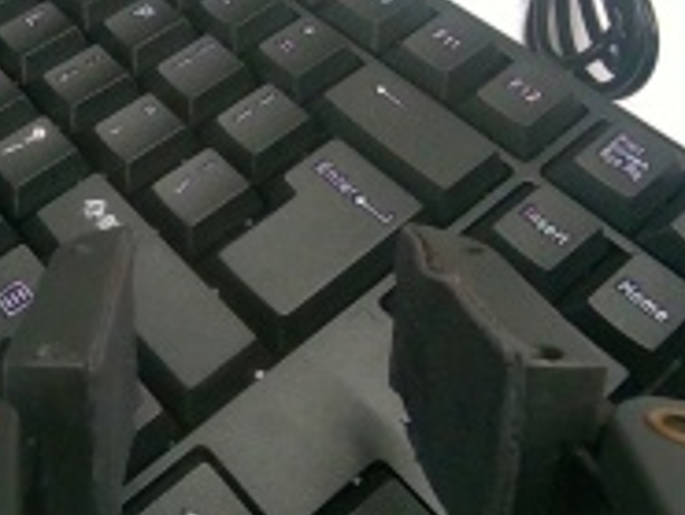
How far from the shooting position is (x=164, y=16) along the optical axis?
0.167 meters

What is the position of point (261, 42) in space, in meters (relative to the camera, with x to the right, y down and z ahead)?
(-0.017, -0.045, 0.167)

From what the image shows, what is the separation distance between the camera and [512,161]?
155 millimetres

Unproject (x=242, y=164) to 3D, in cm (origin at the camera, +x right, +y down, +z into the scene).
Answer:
(-1.9, -1.7, 14.9)

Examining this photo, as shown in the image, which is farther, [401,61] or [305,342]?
[401,61]

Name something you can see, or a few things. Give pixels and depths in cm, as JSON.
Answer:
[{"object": "keyboard", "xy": [153, 42], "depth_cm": 16.3}]

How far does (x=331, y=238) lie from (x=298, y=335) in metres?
0.018

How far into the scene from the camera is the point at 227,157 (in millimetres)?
151

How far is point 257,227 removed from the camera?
13.9 cm

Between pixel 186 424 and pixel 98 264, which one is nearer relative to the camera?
pixel 98 264

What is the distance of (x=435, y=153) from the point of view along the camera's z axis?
150 millimetres

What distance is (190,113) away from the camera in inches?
6.04

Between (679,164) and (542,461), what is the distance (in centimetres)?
9.5

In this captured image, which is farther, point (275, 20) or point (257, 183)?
point (275, 20)

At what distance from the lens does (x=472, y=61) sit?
164 millimetres

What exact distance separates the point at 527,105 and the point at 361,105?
3.1cm

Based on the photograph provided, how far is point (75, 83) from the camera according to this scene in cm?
15.4
